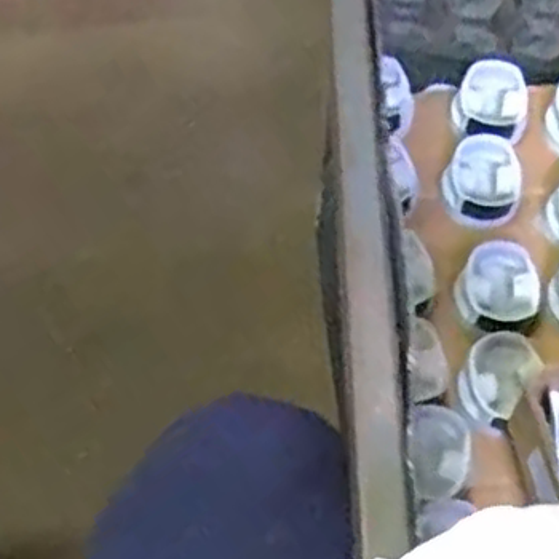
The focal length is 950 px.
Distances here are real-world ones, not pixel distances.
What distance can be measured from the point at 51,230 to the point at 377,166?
0.877 meters

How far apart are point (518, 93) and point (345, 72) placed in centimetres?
48.6

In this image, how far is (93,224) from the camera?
126.2cm

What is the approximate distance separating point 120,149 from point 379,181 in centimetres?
87.6

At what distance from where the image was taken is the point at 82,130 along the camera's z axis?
127.7 cm

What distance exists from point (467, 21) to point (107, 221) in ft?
1.809

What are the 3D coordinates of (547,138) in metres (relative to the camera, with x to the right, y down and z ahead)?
(0.261, -0.138, 0.916)

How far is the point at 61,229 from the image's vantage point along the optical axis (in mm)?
1261

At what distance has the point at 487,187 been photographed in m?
0.860

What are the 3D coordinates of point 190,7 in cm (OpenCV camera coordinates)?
(-13.8, -42.3, 146.8)

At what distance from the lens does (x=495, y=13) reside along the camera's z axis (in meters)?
1.298

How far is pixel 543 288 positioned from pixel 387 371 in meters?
0.479

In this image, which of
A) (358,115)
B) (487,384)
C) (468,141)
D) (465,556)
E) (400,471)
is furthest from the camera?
(468,141)

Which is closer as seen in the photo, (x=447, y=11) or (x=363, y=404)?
(x=363, y=404)

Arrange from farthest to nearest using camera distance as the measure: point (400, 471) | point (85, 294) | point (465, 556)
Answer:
point (85, 294) → point (400, 471) → point (465, 556)

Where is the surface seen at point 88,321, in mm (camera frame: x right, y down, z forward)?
(-243, 54, 1223)

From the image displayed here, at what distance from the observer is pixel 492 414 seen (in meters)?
0.785

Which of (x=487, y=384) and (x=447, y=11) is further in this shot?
(x=447, y=11)

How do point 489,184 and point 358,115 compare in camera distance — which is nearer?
point 358,115

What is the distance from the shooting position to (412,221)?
915 millimetres

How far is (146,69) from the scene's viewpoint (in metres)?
1.262

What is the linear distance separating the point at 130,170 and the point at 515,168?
0.578 m

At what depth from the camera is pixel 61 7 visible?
1.255 meters
